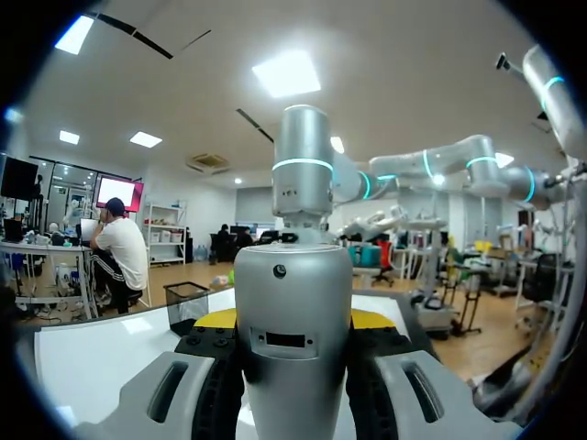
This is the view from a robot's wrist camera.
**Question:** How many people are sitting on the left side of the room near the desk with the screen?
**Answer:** One person

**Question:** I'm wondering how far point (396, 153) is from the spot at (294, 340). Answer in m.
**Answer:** approximately 3.94 meters

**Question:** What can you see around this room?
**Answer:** There are robot arms, a seated person in a cap, a bright screen, a shelf, a dark mesh bin, desks, chairs and ceiling lights.

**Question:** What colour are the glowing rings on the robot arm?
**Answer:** Light blue or cyan

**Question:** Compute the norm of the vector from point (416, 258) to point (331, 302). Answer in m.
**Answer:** approximately 5.16 meters

